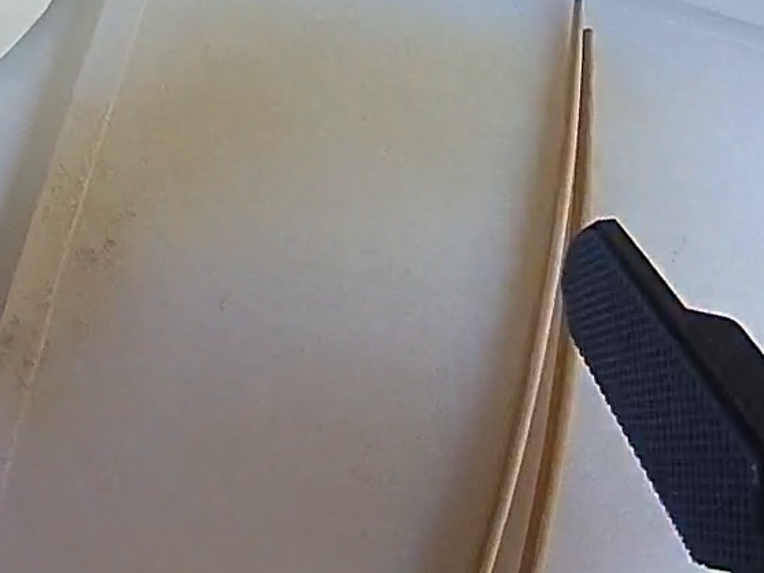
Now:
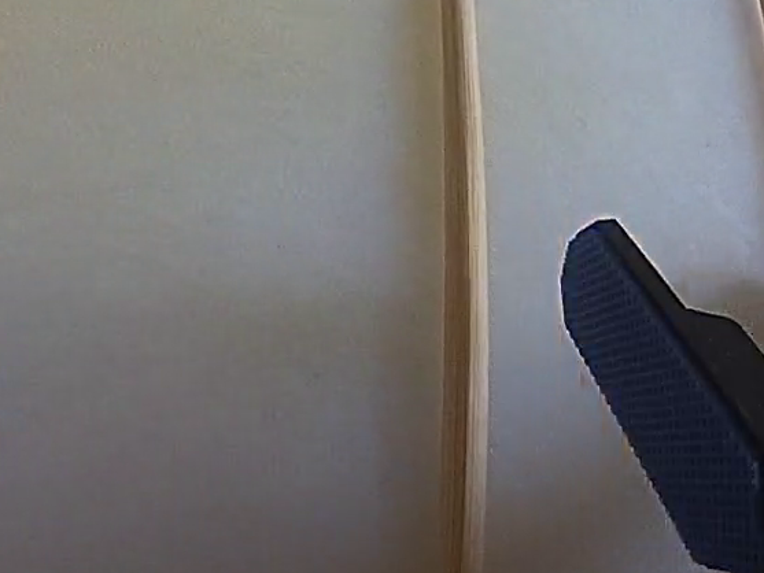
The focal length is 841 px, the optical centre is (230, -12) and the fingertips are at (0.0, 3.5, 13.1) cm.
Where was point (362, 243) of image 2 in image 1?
[480, 317]
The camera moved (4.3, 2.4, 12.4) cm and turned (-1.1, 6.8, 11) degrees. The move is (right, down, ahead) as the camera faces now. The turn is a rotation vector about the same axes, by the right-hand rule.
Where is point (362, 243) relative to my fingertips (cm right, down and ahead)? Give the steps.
Match in image 1: (480, 317)
Lens distortion: too large to triangulate
Estimated depth ≈ 13.7 cm
Right of the camera ≈ 2.3 cm
Down from the camera ≈ 4.3 cm
From the fingertips = (right, down, depth) − fingertips = (2.3, 4.3, 13.7) − (0.0, 3.5, 13.1) = (2.3, 0.8, 0.6) cm
Is that point where the fingertips would close? maybe
